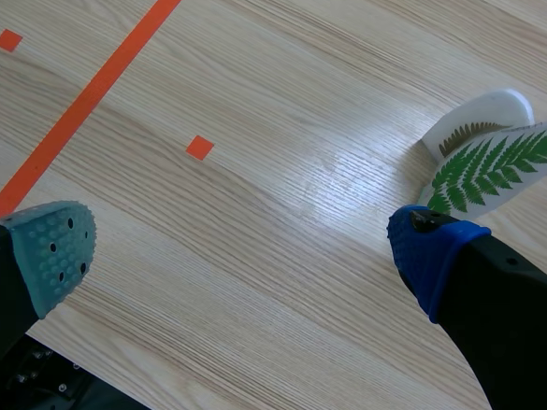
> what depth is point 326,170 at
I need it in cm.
35.1 cm
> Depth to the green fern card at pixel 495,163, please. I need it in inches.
10.1 in
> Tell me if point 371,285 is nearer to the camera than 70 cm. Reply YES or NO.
YES
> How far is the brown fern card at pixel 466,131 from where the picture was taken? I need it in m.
0.304 m
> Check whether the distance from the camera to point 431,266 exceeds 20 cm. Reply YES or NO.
NO
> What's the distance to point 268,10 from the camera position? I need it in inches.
15.5 in
